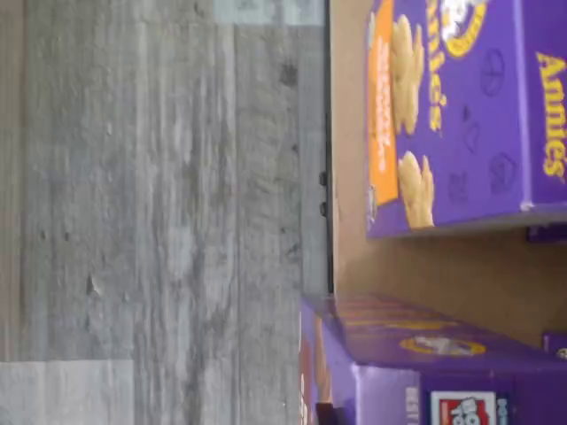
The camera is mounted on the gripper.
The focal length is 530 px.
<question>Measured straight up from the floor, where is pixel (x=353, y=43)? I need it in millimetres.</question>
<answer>~67 mm</answer>
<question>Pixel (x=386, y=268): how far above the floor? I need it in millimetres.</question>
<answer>~68 mm</answer>
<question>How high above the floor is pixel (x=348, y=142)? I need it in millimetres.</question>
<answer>~67 mm</answer>
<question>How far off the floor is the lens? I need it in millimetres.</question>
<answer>~399 mm</answer>
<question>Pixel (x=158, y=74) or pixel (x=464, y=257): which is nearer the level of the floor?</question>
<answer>pixel (x=158, y=74)</answer>
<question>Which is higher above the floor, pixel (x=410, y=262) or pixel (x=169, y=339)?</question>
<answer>pixel (x=410, y=262)</answer>
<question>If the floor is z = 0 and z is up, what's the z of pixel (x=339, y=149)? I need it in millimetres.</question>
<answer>~66 mm</answer>
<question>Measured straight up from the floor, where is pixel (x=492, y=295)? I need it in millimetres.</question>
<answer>~71 mm</answer>
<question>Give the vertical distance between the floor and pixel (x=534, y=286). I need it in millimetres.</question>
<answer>~72 mm</answer>
